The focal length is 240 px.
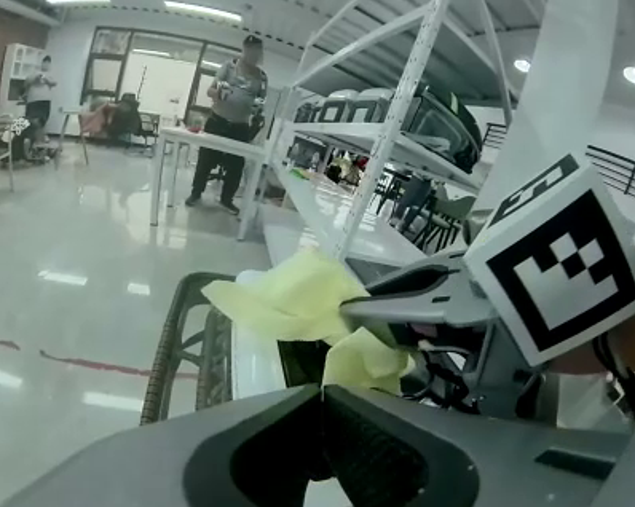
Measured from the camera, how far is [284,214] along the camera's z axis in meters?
2.487

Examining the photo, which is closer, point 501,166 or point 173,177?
point 501,166

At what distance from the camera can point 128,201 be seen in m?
1.912

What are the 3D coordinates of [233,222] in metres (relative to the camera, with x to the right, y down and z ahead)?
(-0.798, -0.302, 2.226)

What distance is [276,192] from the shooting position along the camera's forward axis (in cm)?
322.9

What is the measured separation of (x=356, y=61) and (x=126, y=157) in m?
3.809

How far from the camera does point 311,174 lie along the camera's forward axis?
223.2 cm

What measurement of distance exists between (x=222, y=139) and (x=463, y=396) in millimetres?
2109

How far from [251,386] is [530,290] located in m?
0.183

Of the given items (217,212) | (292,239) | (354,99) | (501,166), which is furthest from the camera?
(217,212)

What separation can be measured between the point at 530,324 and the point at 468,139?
2.933ft

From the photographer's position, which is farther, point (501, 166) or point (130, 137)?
point (130, 137)

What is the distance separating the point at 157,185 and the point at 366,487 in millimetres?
2057

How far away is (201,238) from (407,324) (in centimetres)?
191.3

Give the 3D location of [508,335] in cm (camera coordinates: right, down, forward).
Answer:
(8.6, 3.6, 8.8)

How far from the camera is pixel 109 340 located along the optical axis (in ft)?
2.599

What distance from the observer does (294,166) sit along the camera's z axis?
2.287 metres

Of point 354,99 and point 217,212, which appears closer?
point 354,99

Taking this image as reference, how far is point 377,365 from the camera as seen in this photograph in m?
0.189

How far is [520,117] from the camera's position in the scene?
2.087 feet

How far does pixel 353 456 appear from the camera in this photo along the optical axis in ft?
0.249

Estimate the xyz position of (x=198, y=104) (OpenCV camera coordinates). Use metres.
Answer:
(-2.383, -3.042, 4.179)

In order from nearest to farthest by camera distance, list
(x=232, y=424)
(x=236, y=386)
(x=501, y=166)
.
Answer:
(x=232, y=424), (x=236, y=386), (x=501, y=166)
